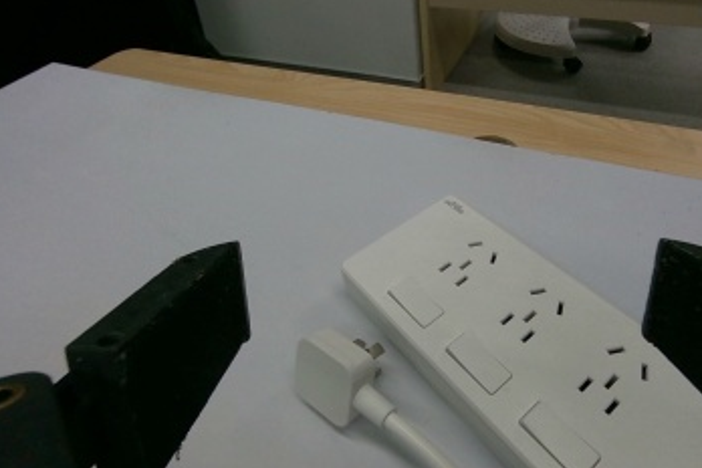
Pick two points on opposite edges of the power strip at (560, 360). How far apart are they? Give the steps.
Real size: about 8.7 cm
Edges: (482, 435), (616, 309)
Size in the image = sqrt((616 - 482)^2 + (435 - 309)^2) = 184 px
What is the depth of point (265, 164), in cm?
35.4
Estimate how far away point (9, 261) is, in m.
0.299
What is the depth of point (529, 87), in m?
1.664
